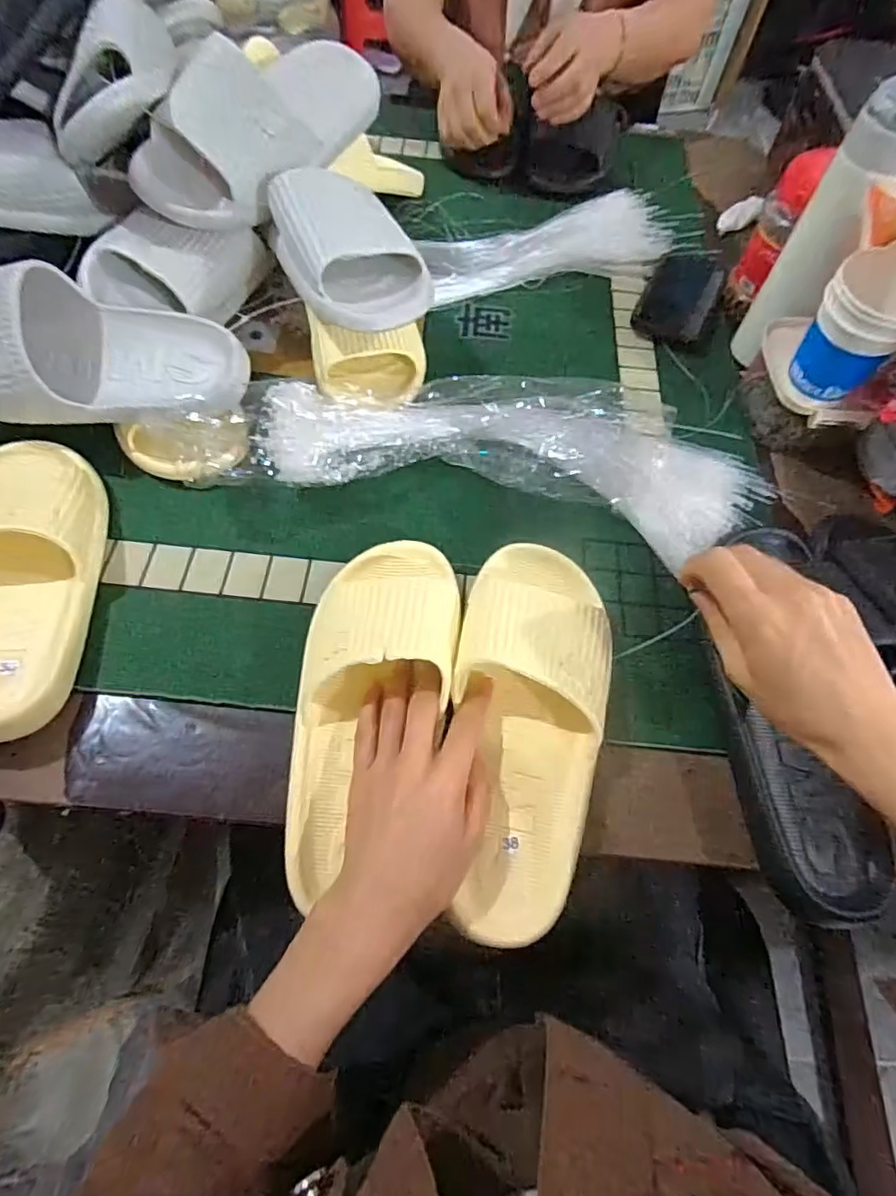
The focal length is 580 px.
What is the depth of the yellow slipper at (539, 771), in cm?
37.4
